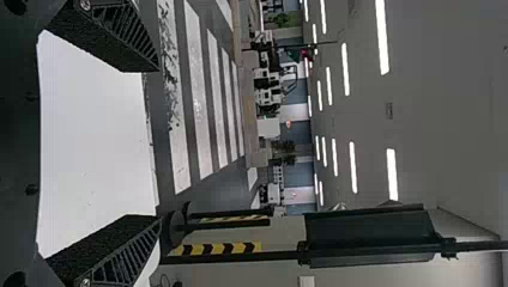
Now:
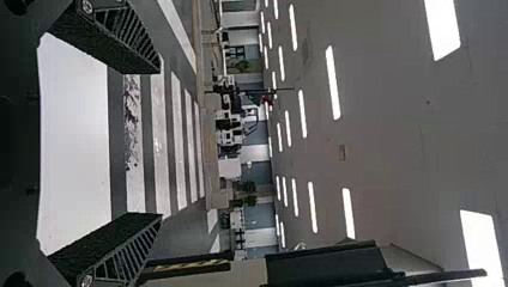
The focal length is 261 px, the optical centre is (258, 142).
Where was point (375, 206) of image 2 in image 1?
[423, 168]
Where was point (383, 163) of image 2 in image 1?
[437, 121]
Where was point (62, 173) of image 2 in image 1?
[100, 133]
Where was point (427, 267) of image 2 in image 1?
[481, 234]
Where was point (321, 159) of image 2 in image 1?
[365, 118]
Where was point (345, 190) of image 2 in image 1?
[390, 151]
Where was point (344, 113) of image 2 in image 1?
[393, 66]
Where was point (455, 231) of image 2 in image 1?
out of view
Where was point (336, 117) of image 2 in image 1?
[383, 72]
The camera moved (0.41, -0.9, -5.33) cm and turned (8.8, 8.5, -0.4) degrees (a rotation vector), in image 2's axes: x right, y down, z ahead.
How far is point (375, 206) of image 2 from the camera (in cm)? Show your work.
In image 1: (423, 168)
Lens distortion: small
Without the rotation = (423, 168) rotated by (-8.8, -8.5, 0.4) degrees = (376, 207)
Shift in x = 376 − 375 = 1 px, too small to triangulate
Depth by eye ≈ 331.4 cm
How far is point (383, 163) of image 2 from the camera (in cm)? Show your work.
In image 1: (437, 121)
Lens distortion: small
Without the rotation = (437, 121) rotated by (-8.8, -8.5, 0.4) degrees = (385, 162)
Shift in x = 385 − 383 = 2 px, too small to triangulate
Depth by eye ≈ 304.2 cm
